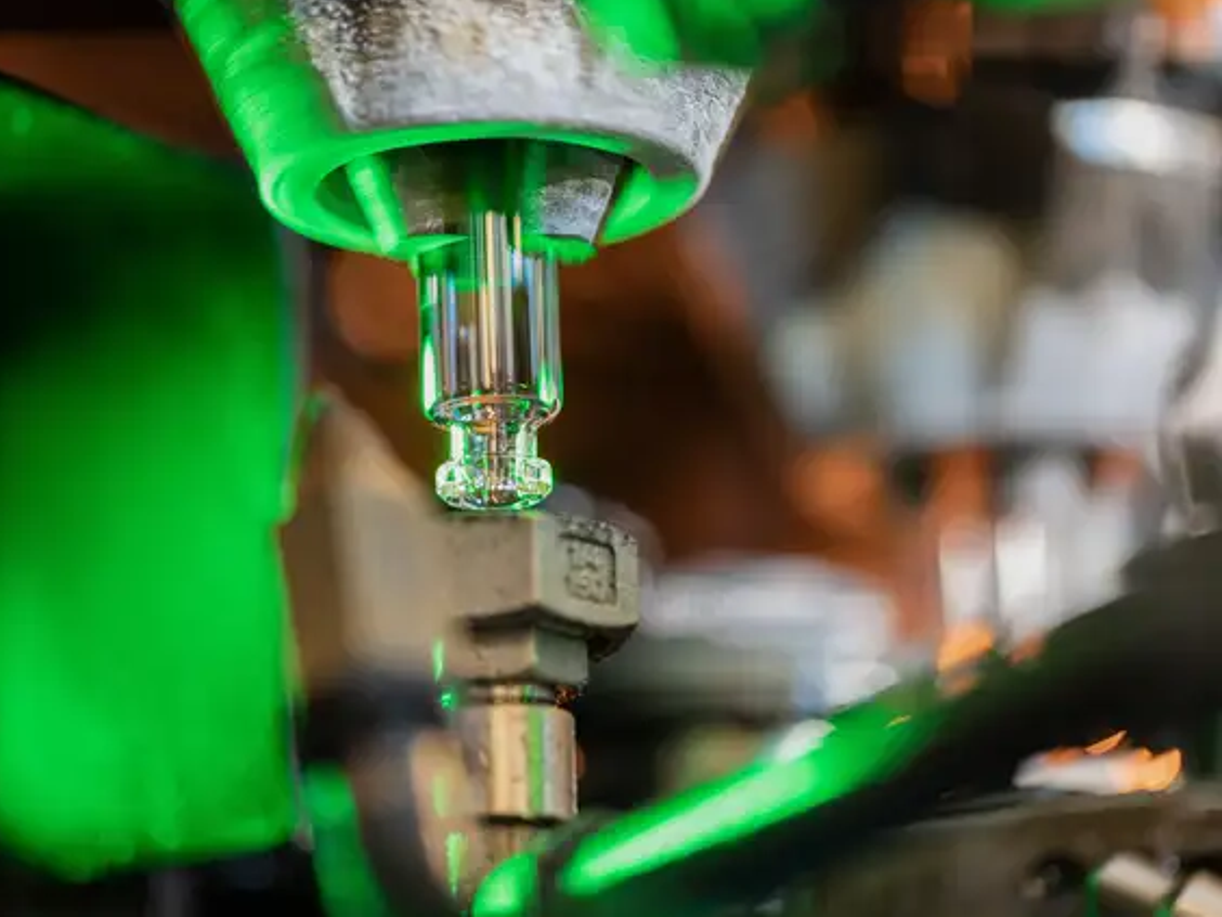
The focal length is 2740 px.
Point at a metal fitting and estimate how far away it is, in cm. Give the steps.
Pixel: (538, 597)
Opposite edges: (453, 618), (640, 571)
Span in the image = √((640 - 453)² + (618 - 571)²) = 193 px
Actual span ≈ 2.1 cm
Depth = focal length · actual span / span in the image = 2740 · 2.1 / 193 = 29.8 cm
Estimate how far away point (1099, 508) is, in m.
0.435
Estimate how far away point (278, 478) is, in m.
0.359
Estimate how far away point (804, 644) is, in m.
0.436
